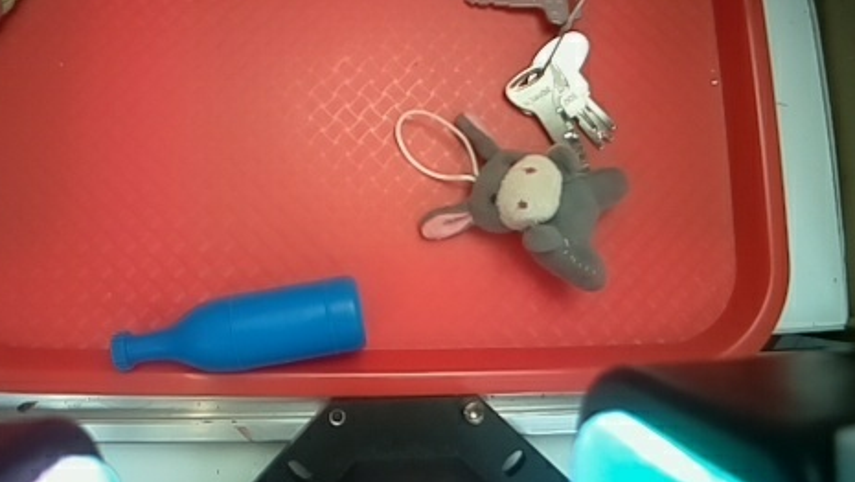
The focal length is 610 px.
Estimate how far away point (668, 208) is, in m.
0.286
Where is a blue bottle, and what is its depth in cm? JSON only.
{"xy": [247, 324], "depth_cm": 25.1}
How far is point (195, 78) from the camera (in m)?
0.284
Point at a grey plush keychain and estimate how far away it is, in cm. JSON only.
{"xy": [535, 197], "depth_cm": 25.8}
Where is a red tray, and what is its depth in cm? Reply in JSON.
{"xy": [219, 168], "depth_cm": 28.1}
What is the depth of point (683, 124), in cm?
28.9
